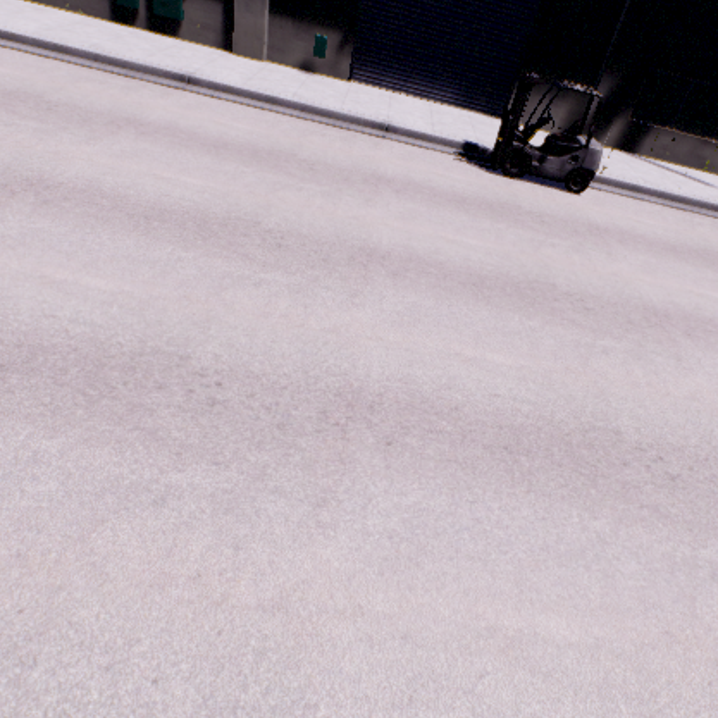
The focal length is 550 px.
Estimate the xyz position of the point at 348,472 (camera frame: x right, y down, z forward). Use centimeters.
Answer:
(-8, 108, 511)

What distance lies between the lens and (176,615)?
149 inches

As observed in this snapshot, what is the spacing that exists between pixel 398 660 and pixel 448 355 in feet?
13.3

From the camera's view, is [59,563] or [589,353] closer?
[59,563]

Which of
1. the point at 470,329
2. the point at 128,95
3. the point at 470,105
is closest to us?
the point at 470,329

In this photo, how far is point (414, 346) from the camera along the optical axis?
23.1 ft

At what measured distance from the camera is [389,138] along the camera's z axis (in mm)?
14692

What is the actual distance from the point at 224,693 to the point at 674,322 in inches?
348

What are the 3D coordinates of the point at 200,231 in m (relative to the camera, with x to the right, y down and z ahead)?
(-2.28, -1.83, 8.58)

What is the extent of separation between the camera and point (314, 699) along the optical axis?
3.44 meters

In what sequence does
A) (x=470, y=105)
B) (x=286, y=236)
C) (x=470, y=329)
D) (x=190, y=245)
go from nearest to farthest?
1. (x=470, y=329)
2. (x=190, y=245)
3. (x=286, y=236)
4. (x=470, y=105)

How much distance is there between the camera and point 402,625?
3.93 m

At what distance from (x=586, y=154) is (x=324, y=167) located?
6547mm

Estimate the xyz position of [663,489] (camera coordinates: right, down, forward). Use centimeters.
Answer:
(332, 143, 560)

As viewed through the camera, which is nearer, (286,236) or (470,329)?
(470,329)

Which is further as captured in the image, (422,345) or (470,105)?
(470,105)

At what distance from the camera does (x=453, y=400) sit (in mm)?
6276

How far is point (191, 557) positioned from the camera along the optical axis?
4.17m

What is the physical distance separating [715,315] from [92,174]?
1090cm

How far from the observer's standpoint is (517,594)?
428 cm

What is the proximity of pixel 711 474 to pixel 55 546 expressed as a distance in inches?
257

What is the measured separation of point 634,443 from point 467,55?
15.3m

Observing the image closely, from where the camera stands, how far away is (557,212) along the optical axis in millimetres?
12636
